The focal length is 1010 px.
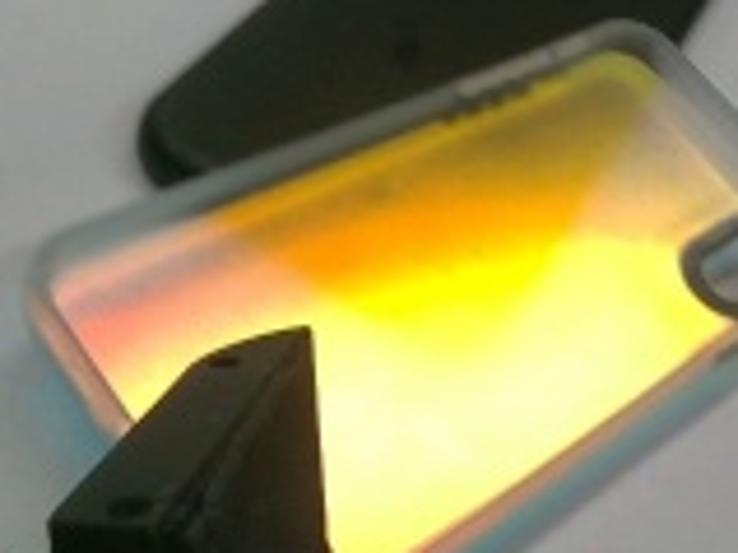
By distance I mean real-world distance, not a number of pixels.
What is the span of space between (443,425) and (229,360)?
0.086 metres

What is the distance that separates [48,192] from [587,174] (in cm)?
10.5

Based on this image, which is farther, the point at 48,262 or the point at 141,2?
the point at 141,2

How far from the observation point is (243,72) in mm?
205

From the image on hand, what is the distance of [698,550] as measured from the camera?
177 millimetres

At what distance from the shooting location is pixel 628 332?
0.647ft

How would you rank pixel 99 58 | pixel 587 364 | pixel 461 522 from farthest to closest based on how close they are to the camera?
pixel 99 58, pixel 587 364, pixel 461 522

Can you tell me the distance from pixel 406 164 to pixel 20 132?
7.0 centimetres

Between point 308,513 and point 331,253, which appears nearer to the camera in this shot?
point 308,513

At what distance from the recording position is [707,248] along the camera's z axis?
213 millimetres

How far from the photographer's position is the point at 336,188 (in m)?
0.199

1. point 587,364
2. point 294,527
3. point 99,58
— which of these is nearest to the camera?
point 294,527

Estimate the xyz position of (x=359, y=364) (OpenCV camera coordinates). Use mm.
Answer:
(-1, 16, 182)

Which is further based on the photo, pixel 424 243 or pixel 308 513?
pixel 424 243

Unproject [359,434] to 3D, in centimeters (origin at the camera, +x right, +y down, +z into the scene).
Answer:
(-0.1, 2.7, 17.5)

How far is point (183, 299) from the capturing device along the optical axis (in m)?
0.182

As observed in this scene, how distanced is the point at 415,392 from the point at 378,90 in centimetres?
6.5

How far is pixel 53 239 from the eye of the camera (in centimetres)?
18.7

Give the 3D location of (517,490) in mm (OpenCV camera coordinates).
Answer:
(27, 38, 176)

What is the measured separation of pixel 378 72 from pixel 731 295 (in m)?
0.088

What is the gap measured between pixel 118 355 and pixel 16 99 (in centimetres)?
5.8

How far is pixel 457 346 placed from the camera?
0.614 feet

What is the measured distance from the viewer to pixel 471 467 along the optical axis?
0.175m
